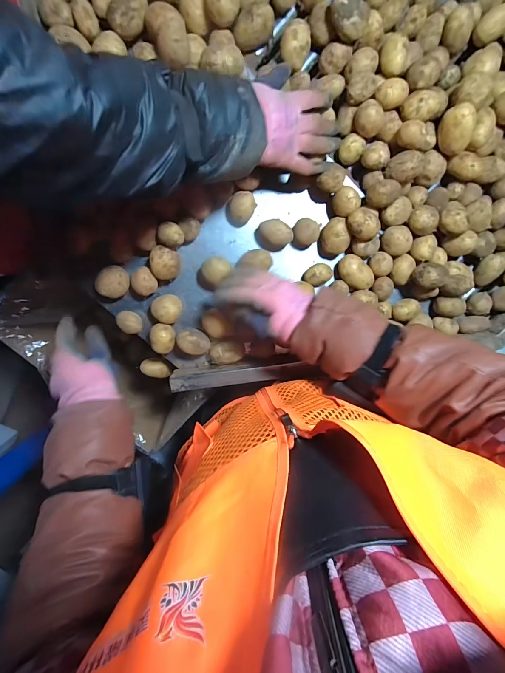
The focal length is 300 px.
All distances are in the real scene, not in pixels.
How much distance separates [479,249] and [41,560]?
27.94 inches

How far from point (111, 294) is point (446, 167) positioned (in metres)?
0.564

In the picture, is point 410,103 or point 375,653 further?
point 410,103

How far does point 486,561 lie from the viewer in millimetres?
133

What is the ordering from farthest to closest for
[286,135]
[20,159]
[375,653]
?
[286,135] → [20,159] → [375,653]

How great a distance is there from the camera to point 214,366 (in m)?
0.528

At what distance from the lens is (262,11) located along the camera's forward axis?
0.406 metres

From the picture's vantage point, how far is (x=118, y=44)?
0.416m

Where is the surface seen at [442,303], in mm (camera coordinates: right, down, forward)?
(322, -57, 512)

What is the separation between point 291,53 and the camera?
42.9 centimetres

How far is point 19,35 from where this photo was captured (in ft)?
0.594

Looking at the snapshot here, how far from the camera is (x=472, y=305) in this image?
52.5 cm

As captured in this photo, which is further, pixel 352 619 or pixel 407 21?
pixel 407 21

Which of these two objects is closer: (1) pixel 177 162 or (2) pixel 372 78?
(1) pixel 177 162

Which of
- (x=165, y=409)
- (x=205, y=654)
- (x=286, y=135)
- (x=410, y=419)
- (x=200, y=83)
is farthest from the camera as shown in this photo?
(x=165, y=409)

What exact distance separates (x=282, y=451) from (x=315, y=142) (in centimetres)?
40.9

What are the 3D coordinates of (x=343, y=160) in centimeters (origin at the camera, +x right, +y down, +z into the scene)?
(14.3, -27.7, 47.4)

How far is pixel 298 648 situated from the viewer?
12.1cm

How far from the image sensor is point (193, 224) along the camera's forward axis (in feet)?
1.560

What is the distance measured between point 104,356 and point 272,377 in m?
0.262

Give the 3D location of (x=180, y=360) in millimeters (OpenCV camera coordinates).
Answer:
(-129, 43, 538)

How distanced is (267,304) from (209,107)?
21.4 centimetres

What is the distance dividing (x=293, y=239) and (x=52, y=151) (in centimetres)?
35.4
